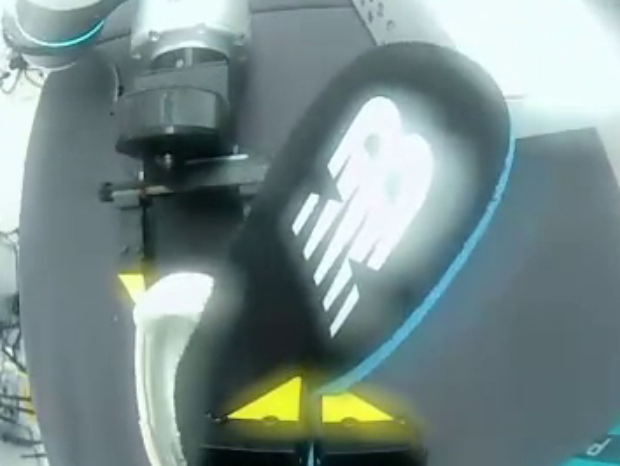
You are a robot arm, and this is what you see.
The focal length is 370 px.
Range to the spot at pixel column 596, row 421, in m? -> ~0.284 meters.
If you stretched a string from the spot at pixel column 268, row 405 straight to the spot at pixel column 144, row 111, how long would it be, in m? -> ~0.163 meters.
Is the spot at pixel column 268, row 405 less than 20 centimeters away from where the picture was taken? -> Yep.
